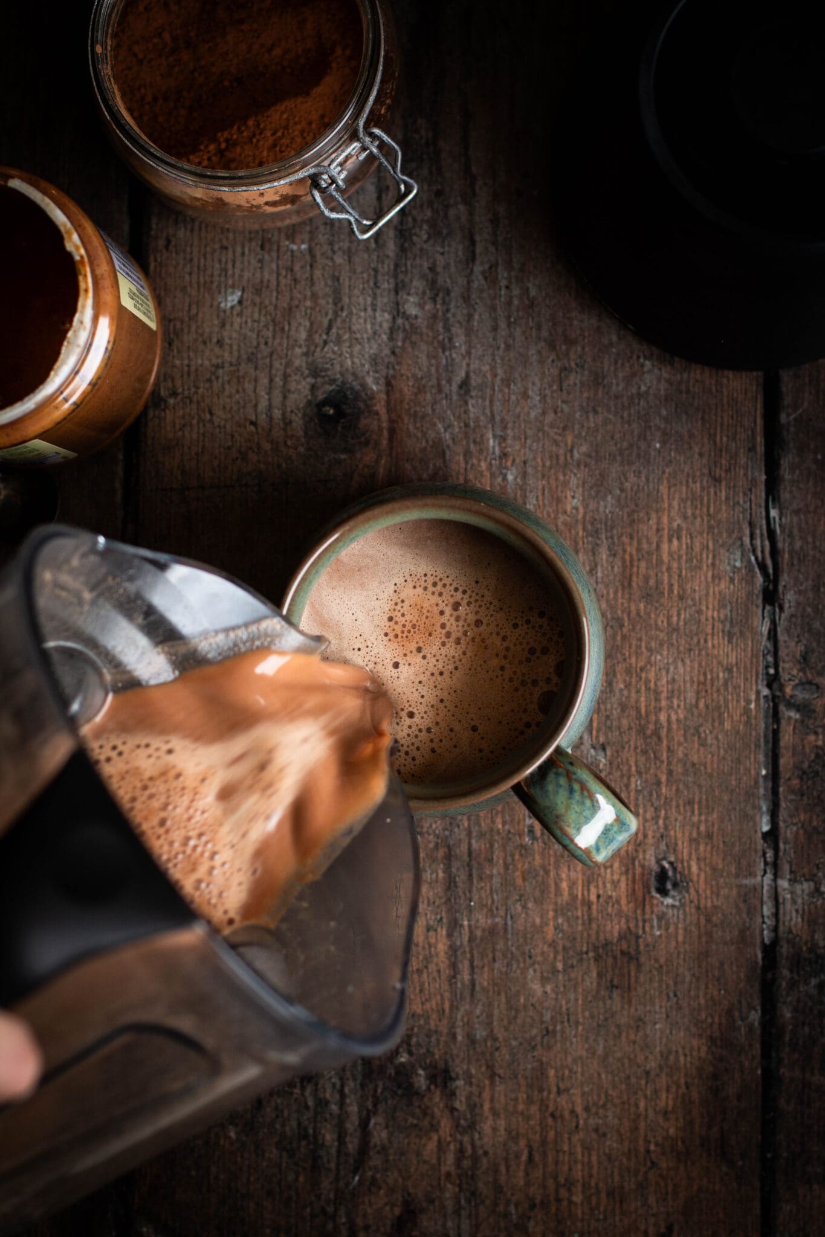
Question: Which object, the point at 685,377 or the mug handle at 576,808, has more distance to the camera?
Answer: The point at 685,377

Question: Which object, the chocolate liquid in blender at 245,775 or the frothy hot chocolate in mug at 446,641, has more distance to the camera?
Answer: The frothy hot chocolate in mug

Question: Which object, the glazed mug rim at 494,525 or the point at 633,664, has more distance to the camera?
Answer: The point at 633,664

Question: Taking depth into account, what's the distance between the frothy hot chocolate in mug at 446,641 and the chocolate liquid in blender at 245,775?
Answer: About 8.0 centimeters

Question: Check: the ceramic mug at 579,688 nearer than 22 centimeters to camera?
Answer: No

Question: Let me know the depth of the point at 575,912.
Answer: About 37.4 centimeters

